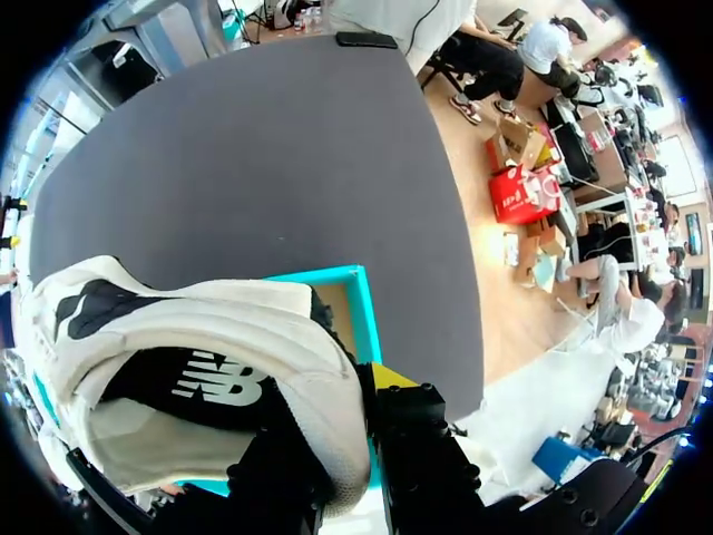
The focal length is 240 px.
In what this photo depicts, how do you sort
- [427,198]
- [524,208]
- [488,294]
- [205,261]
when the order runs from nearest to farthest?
[205,261]
[427,198]
[524,208]
[488,294]

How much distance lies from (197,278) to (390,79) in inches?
22.31

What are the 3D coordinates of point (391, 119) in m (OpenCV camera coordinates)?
(0.073, -0.301, 0.390)

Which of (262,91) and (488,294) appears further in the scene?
(488,294)

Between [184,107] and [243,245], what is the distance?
0.403m

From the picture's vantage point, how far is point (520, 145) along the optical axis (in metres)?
0.986

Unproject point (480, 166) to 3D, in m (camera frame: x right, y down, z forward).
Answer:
(0.810, -0.682, 1.246)

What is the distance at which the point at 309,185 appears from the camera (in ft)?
1.193

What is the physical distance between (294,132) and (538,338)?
185.5 centimetres

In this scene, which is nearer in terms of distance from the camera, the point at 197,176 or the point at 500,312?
the point at 197,176

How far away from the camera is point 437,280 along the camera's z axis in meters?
0.384

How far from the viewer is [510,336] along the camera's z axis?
1233 mm

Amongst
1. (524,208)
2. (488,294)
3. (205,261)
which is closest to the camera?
(205,261)

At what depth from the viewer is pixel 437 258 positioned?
38.6cm

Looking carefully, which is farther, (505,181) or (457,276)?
(505,181)

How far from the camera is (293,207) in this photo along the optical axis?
1.176 ft

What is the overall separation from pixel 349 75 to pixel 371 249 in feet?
1.314

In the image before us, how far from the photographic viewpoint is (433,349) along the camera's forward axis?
37.8 cm

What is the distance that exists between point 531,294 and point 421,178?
1436 millimetres

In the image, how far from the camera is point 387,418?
0.071 m

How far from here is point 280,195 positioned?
35.6cm

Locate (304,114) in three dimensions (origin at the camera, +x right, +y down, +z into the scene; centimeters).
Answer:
(-9.4, -30.2, 36.8)

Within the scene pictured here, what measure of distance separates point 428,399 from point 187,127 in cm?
58.4
